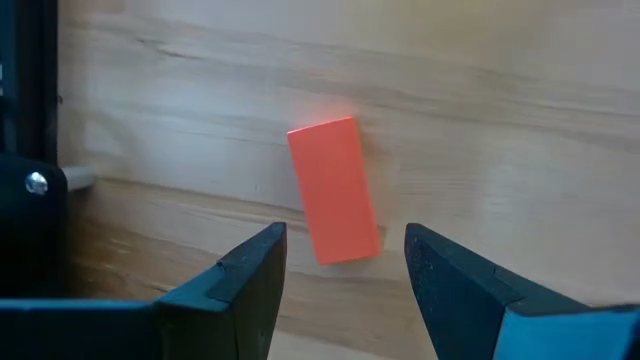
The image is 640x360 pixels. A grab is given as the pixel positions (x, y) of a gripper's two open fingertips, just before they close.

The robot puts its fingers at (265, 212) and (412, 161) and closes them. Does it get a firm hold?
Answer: Yes

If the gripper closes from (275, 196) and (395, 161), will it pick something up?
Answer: Yes

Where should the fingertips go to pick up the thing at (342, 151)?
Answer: [[281, 200], [392, 177]]

